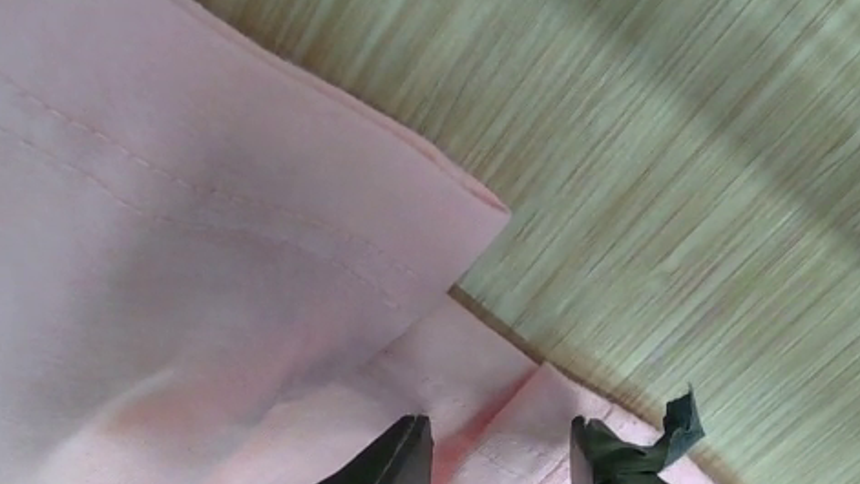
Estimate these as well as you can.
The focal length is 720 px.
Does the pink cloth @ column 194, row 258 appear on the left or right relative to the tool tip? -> left
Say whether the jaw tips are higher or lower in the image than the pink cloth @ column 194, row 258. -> lower
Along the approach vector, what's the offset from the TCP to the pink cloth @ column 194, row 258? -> approx. 0.8 cm
